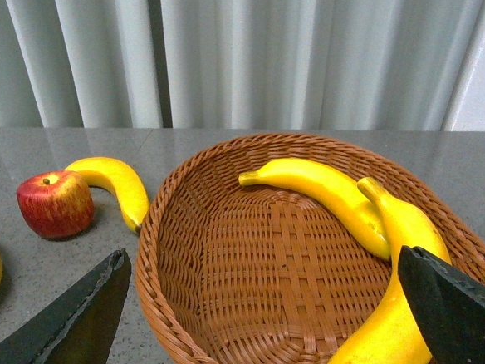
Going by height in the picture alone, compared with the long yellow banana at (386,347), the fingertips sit higher.
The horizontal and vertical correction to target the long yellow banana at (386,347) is 80 millimeters right and 101 millimeters down.
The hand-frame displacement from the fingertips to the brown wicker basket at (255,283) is 15 millimeters right, 144 millimeters down and 123 millimeters forward.
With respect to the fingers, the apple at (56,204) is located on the left.
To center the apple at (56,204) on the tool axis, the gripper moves 175 millimeters left and 110 millimeters down.
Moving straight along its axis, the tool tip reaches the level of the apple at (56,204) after 189 millimeters.
